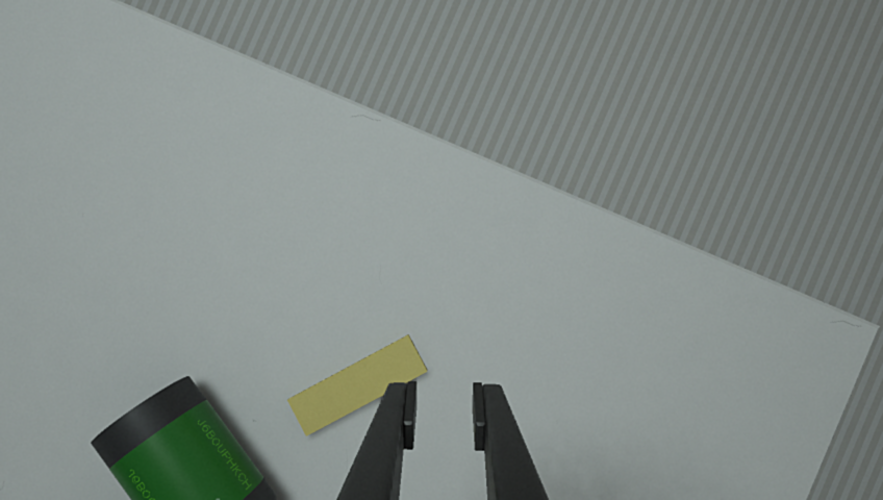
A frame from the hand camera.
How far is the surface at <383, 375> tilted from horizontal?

Approximately 0 deg.

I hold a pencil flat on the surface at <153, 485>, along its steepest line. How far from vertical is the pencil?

Approximately 84 deg.

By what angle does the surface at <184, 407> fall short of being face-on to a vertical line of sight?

Approximately 63 deg.

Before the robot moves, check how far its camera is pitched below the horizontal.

Approximately 89 deg.

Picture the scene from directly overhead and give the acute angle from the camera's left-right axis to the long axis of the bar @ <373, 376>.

Approximately 28 deg.

